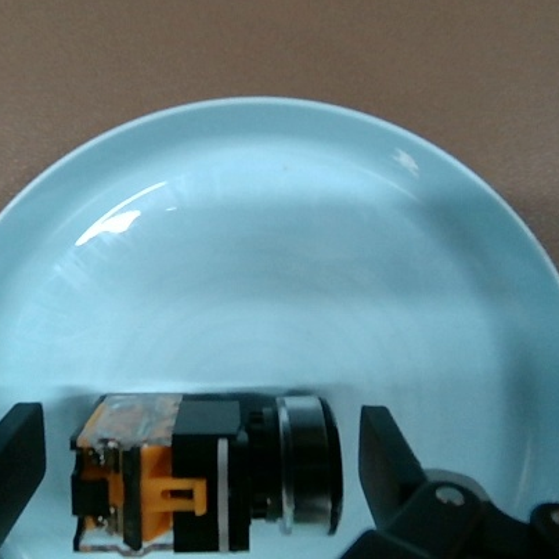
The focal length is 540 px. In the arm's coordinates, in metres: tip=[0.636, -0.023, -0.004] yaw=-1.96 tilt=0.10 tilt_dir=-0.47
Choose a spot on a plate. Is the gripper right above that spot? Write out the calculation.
Plate: pixel (238, 244)
Spot straight below the gripper: (201, 435)
Offset right in the picture ≈ 0.012 m
Offset up in the picture ≈ 0.059 m
Picture right, in the arm's axes = (cos(yaw), sin(yaw)) = (cos(-1.96), sin(-1.96)) = (-0.379, -0.925)
Picture up, in the arm's axes = (-sin(yaw), cos(yaw)) = (0.925, -0.379)
Move = offset right × picture right + offset up × picture up = 0.012 × (-0.379, -0.925) + 0.059 × (0.925, -0.379) = (0.050, -0.033) m
New position = tip + move = (0.636, -0.023) + (0.050, -0.033) = (0.686, -0.056) m
Distance to move = √(0.050² + (-0.033)²) = 0.060 m
Lined up (within 0.02 m)? 0.060 ≥ 0.02, so no
